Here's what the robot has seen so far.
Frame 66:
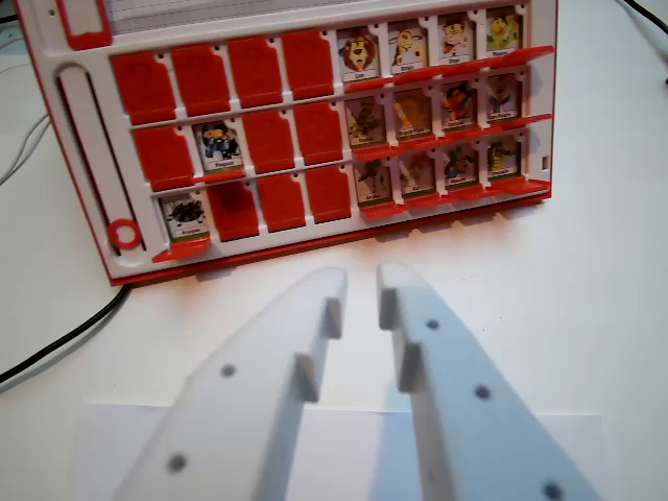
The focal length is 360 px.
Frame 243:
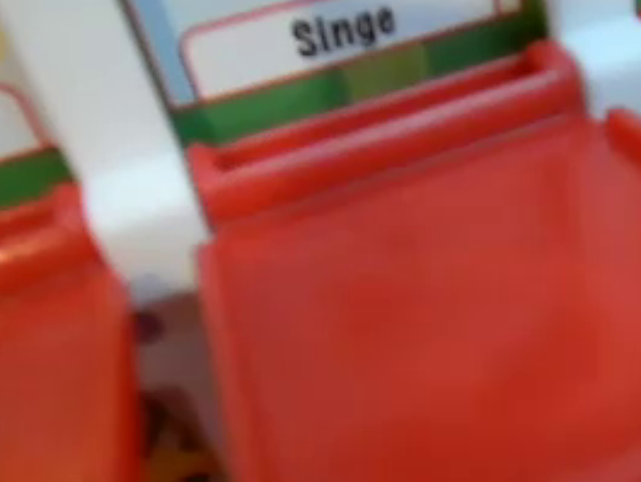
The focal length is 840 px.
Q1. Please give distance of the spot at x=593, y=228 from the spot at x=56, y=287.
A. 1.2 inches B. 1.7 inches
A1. A.

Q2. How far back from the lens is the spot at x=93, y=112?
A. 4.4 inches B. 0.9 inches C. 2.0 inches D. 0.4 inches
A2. C.

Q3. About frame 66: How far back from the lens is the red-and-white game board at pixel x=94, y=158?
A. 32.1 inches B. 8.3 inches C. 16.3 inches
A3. B.

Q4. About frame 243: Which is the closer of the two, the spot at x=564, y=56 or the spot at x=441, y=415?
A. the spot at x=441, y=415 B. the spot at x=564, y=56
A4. A.

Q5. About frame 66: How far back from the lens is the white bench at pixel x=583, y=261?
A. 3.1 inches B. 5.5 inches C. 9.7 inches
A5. C.

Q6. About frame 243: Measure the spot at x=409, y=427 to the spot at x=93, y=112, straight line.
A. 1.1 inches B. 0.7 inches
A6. A.

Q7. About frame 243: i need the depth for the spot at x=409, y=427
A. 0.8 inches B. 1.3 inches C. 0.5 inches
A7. B.

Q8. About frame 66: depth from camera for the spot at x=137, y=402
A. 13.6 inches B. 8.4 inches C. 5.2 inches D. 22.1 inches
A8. B.

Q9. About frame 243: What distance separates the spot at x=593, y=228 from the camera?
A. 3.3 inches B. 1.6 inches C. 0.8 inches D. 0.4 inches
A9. B.

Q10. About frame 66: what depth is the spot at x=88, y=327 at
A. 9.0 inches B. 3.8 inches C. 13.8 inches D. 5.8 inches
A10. A.

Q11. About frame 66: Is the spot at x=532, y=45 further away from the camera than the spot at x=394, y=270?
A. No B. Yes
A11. B.

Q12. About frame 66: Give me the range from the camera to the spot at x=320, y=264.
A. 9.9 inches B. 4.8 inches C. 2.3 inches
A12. A.

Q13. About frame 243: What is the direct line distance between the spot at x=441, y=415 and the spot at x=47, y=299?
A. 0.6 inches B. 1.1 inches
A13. B.

